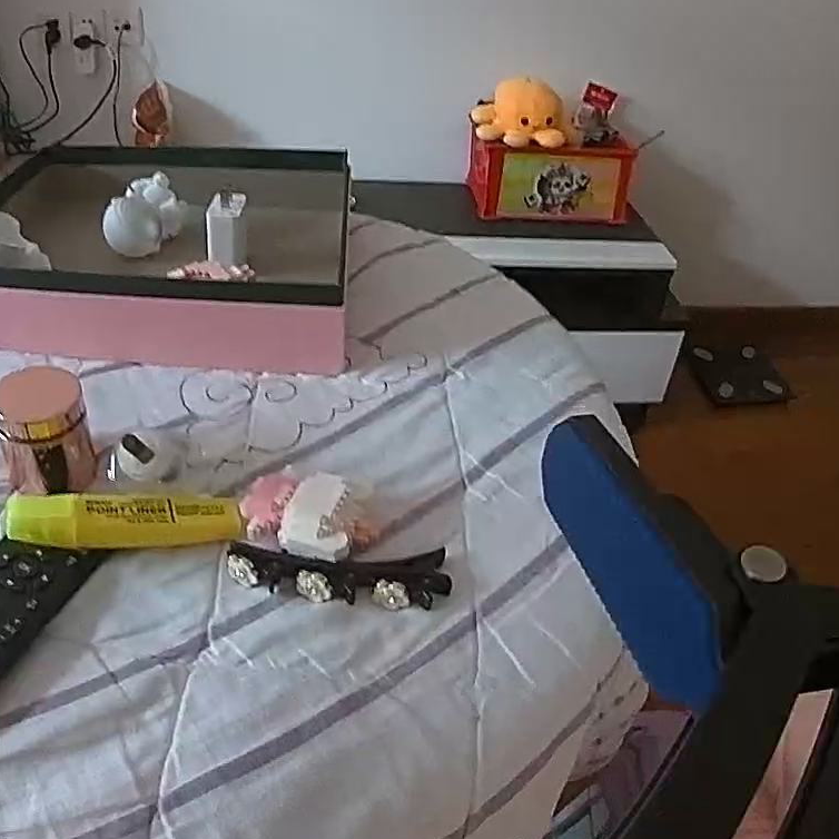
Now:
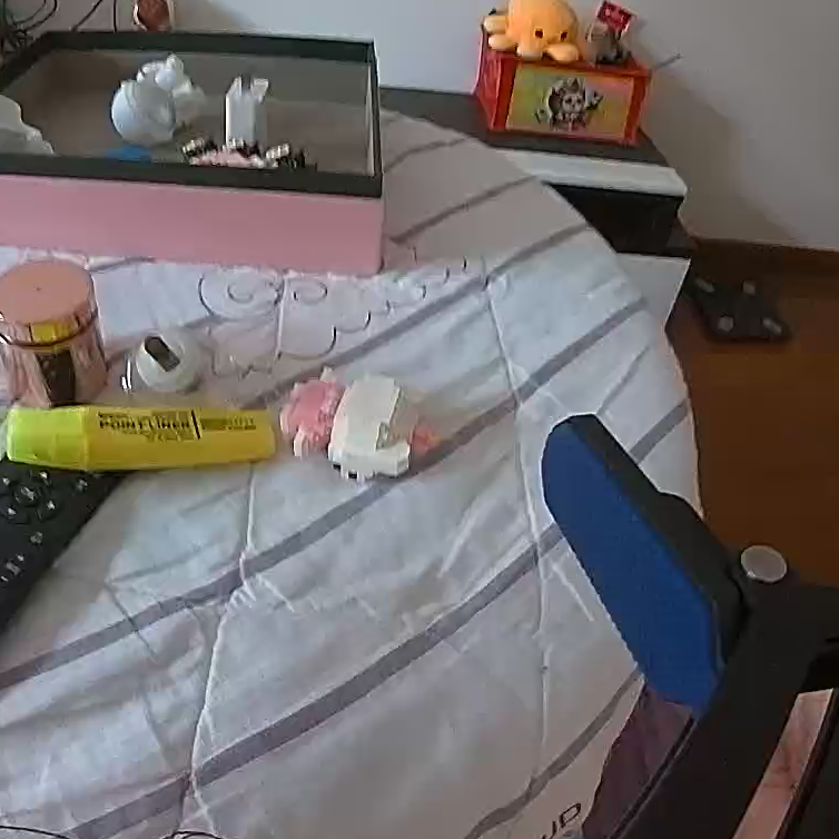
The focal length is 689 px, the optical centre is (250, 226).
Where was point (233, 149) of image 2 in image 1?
[211, 263]
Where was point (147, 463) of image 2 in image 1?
[128, 543]
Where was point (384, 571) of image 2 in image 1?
[334, 634]
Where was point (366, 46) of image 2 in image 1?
[341, 155]
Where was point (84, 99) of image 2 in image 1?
[79, 209]
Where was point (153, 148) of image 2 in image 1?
[140, 260]
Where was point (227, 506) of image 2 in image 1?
[199, 580]
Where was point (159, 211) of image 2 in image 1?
[144, 321]
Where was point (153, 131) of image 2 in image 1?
[140, 243]
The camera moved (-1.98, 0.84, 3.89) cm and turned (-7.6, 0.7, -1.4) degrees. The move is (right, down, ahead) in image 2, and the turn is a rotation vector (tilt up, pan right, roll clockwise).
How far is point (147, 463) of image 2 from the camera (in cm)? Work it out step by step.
Same point in image 1: (128, 543)
Lens distortion: too large to triangulate
Depth ≈ 24.2 cm
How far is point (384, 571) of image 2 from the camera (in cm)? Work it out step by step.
Same point in image 1: (334, 634)
Lens distortion: too large to triangulate
Depth ≈ 21.0 cm
